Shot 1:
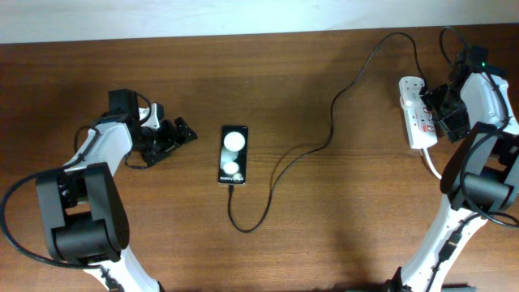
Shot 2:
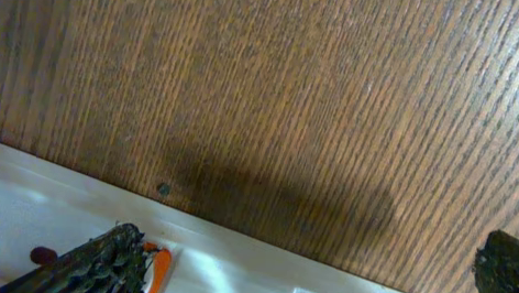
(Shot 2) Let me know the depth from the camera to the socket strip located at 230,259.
105 millimeters
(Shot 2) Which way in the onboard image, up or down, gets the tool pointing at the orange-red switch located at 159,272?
down
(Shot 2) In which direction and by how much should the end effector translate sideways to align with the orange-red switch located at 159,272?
left by 43 millimeters
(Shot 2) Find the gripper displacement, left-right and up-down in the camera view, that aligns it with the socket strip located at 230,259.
left by 25 millimeters, down by 11 millimeters
